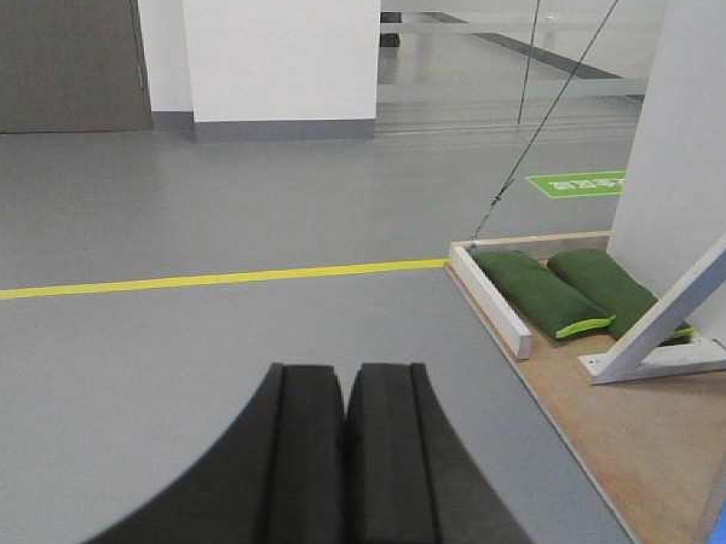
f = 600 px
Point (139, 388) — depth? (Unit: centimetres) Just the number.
142.1
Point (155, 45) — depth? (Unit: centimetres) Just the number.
299.8
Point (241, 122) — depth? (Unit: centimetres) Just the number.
303.7
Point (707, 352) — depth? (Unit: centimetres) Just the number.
153.5
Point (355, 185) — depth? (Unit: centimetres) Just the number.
258.5
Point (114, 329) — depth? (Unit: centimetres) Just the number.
162.2
